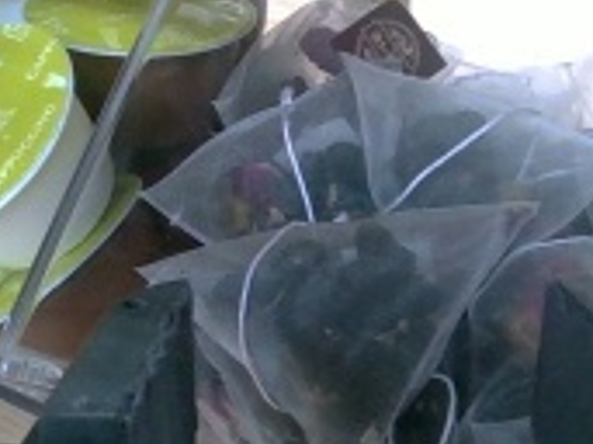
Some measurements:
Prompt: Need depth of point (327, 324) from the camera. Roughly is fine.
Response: That's 13 centimetres.

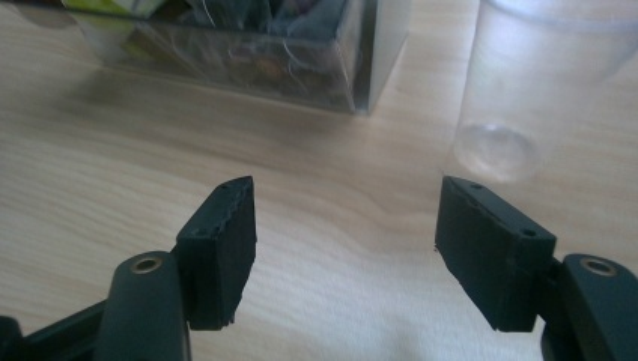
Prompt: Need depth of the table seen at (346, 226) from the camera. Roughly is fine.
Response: That's 17 centimetres.

